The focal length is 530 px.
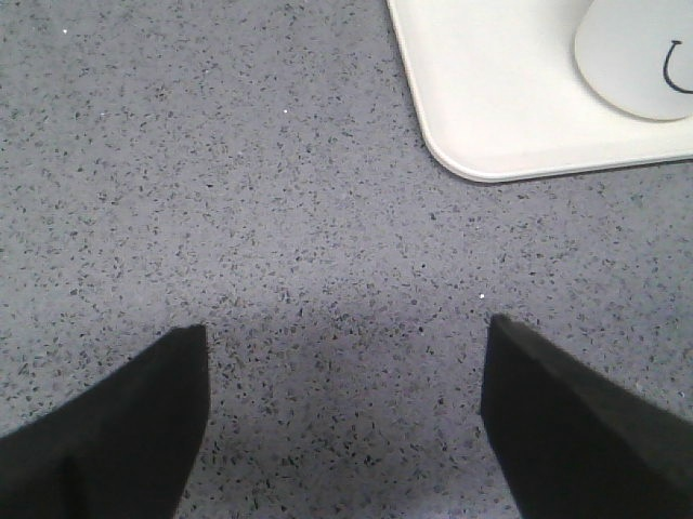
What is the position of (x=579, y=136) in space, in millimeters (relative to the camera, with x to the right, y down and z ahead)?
(130, -55, 299)

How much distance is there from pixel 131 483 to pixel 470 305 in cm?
19.8

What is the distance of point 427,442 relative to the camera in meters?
0.228

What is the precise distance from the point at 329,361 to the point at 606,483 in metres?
0.173

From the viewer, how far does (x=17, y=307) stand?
0.238 m

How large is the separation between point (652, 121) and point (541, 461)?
0.281m

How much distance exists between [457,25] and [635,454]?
302mm

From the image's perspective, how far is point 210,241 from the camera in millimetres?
257

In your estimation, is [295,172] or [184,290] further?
[295,172]

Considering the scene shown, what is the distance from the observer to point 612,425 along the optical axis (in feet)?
0.241

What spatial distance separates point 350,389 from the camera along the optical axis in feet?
0.770

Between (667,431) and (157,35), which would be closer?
(667,431)

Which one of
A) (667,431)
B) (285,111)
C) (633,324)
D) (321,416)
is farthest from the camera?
(285,111)

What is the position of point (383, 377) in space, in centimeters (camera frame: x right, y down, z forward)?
(1.6, 6.4, 23.8)

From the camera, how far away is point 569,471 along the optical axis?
82 mm

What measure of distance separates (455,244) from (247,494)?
14.7cm

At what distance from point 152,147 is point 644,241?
25.9cm

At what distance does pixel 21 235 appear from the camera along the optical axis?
0.825 ft

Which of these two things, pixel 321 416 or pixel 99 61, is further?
pixel 99 61

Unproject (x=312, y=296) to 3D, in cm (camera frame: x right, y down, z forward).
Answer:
(-1.7, 2.9, 25.0)

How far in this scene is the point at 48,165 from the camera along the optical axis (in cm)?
26.7

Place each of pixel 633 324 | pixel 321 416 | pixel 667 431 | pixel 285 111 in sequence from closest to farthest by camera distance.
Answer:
pixel 667 431
pixel 321 416
pixel 633 324
pixel 285 111

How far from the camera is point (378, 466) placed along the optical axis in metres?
0.223
